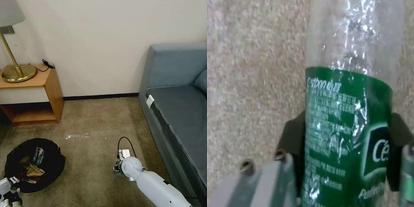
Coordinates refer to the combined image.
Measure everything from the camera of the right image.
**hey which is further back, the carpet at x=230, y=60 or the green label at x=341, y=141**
carpet

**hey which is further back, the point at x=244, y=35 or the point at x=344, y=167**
point at x=244, y=35

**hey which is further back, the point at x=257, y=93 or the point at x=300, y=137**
point at x=257, y=93

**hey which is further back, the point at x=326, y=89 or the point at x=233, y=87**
point at x=233, y=87

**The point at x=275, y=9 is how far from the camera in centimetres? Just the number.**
14.4

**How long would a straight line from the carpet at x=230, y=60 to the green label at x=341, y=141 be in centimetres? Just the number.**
11.8

